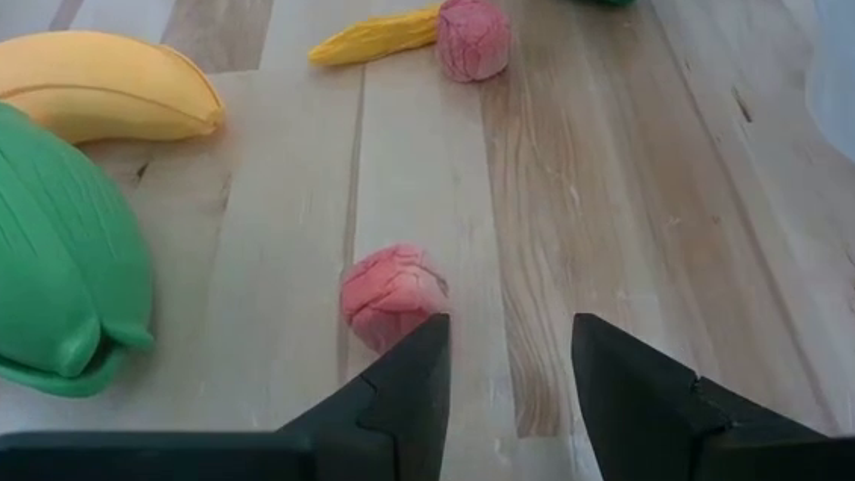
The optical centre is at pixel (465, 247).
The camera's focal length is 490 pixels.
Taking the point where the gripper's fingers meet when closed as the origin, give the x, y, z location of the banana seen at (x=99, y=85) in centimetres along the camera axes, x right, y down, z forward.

(-12.8, -7.0, 4.6)

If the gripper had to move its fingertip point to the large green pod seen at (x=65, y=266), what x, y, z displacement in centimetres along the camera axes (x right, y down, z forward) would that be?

(-10.4, -1.4, 0.4)

